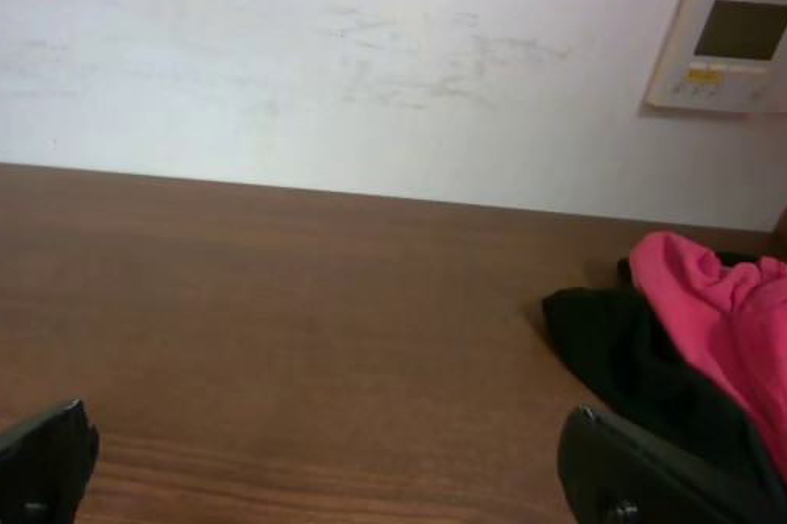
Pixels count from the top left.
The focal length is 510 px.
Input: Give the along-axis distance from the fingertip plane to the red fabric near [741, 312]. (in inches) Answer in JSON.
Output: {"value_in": 10}
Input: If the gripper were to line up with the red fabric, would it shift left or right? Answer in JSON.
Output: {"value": "right"}
